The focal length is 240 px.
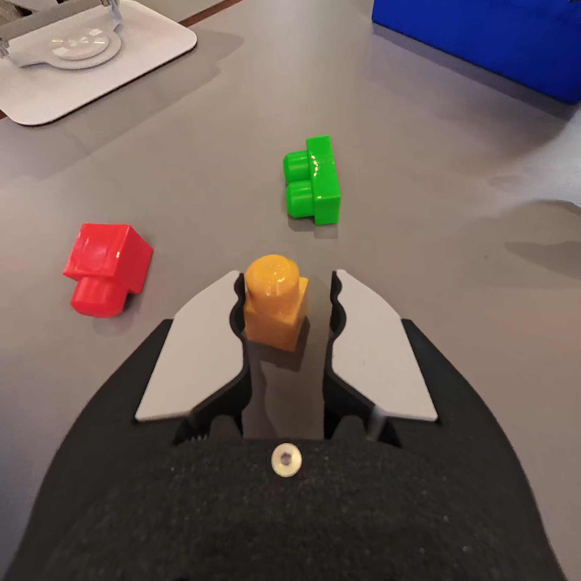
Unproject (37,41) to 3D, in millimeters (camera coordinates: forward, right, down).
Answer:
(289, -301, -296)

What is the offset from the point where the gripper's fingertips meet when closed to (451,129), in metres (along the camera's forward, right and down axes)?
(0.104, 0.164, -0.154)

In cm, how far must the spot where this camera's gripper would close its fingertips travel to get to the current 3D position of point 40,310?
17.7

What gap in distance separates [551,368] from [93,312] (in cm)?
29.3

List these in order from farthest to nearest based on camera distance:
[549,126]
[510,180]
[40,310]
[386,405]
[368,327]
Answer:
[549,126] → [510,180] → [40,310] → [368,327] → [386,405]

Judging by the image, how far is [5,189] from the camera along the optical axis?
210 mm

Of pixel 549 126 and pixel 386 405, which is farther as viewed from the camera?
pixel 549 126

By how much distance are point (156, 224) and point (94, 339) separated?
0.096m

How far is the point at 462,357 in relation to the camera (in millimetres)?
161

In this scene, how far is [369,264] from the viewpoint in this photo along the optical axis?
7.38 inches

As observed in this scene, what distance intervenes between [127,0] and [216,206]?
15.05 inches

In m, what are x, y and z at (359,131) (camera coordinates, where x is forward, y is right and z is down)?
(0.245, 0.069, -0.160)

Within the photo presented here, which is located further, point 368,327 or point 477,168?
point 477,168

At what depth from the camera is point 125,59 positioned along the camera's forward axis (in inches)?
11.02

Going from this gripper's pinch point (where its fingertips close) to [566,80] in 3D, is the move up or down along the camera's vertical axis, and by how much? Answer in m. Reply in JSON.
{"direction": "up", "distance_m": 0.206}

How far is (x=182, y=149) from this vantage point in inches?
9.15

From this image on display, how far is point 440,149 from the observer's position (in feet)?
0.773

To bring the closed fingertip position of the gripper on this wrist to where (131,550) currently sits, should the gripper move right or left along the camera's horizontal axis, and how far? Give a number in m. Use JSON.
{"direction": "left", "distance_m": 0.024}

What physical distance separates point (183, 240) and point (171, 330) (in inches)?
5.03

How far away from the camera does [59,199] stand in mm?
207

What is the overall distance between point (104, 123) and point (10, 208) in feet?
0.388

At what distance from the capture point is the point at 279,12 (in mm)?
334

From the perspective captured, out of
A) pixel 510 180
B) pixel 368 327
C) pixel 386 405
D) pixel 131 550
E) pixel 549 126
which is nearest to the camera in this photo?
pixel 131 550

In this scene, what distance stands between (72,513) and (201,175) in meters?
0.230

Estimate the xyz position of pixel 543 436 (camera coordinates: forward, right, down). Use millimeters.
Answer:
(144, 150, 87)

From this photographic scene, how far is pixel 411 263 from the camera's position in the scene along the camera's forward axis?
7.39 inches
